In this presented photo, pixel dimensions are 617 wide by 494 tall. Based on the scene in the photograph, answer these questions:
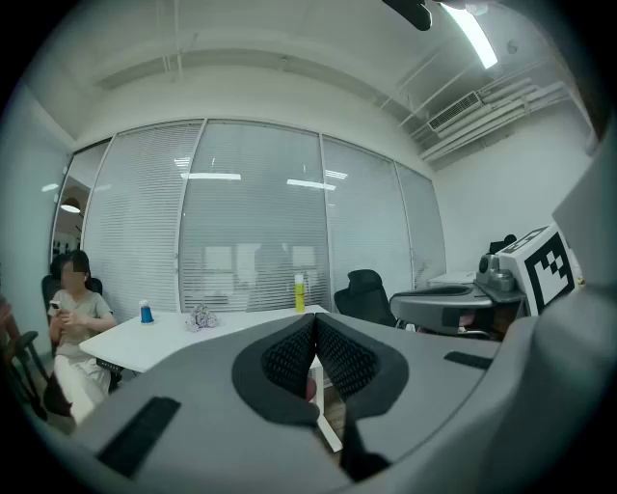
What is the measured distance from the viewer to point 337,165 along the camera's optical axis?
126.9 centimetres

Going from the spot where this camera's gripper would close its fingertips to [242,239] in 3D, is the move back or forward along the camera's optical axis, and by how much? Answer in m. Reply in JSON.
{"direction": "forward", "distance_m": 0.803}

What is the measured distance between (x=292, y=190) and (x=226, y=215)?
51.6 cm

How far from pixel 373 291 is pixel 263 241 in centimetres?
83.5

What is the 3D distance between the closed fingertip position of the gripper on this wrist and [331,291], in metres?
1.029

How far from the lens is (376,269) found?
1278 mm

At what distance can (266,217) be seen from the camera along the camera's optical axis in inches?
38.69

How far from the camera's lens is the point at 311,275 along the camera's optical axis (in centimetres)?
105.1

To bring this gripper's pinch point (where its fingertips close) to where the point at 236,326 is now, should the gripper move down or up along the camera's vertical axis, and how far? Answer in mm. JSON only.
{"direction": "down", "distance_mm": 357}

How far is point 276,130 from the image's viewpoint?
1078 mm

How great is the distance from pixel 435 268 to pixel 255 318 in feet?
7.685

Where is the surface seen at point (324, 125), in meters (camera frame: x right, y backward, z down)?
(0.153, -1.286, -1.262)

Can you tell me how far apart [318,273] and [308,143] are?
1.154 meters

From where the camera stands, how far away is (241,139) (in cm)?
96.6

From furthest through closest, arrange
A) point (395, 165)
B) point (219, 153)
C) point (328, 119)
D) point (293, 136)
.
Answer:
1. point (395, 165)
2. point (328, 119)
3. point (293, 136)
4. point (219, 153)

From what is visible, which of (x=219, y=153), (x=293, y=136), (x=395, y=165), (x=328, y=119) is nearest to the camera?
(x=219, y=153)

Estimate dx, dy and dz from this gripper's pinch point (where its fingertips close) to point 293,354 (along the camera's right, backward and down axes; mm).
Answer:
(-18, 36, 11)

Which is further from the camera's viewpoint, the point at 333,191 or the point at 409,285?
the point at 409,285

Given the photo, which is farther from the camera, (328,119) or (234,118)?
(328,119)

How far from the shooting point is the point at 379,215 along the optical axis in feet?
4.513

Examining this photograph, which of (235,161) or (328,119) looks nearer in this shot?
(235,161)

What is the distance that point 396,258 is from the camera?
1403mm

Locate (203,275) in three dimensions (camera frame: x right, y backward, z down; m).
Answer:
(-0.681, -0.806, 0.197)

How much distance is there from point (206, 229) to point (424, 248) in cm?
234.5

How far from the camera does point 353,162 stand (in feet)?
4.422

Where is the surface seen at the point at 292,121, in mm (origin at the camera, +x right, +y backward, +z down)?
(-168, -1156, -1203)

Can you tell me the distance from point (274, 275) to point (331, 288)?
0.441 meters
